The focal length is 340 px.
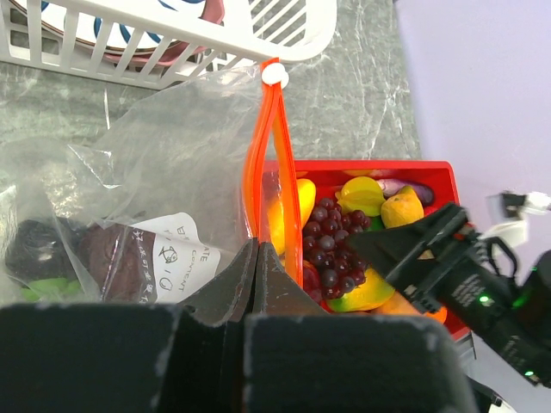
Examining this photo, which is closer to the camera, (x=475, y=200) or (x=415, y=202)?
(x=415, y=202)

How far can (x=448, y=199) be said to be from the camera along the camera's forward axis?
23.81 inches

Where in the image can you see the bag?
(164, 163)

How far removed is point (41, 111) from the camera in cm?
31.9

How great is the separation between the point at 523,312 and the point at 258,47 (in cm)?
30.2

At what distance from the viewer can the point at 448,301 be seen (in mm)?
322

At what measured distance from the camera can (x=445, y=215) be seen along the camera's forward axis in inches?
12.46

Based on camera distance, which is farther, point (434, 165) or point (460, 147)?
point (460, 147)

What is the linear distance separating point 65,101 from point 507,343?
18.30 inches

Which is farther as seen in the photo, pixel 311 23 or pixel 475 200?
pixel 475 200

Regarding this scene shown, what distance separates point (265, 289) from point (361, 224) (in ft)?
1.333

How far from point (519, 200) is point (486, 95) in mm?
395

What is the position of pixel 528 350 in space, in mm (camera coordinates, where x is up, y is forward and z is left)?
(-116, 271, -206)

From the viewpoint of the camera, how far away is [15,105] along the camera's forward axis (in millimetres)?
308

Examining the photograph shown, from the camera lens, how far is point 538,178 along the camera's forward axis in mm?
576

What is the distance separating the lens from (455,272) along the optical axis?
31.6 cm

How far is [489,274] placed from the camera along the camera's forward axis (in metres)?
0.308

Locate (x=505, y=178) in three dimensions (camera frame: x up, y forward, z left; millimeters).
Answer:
(56, 615, -427)
